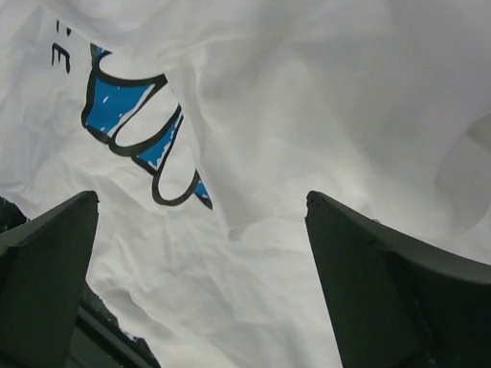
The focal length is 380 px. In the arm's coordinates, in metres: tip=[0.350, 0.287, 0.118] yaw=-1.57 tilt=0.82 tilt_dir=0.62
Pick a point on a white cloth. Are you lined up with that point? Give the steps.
White cloth: pixel (328, 49)
Going straight down, the gripper lands at: (290, 147)
Offset right in the picture: about 0.021 m
Offset up in the picture: about 0.060 m
Picture right, in the arm's axes = (cos(yaw), sin(yaw)) = (cos(-1.57), sin(-1.57)) = (0.001, -1.000)
Picture up, in the arm's axes = (-sin(yaw), cos(yaw)) = (1.000, 0.001)
Move = offset right * picture right + offset up * picture up = 0.021 * (0.001, -1.000) + 0.060 * (1.000, 0.001) = (0.060, -0.021) m
New position = tip + move = (0.350, 0.287) + (0.060, -0.021) = (0.410, 0.266) m
Distance to move = sqrt(0.060^2 + (-0.021)^2) = 0.064 m
Lined up (within 0.02 m)? 0.064 >= 0.02, so no
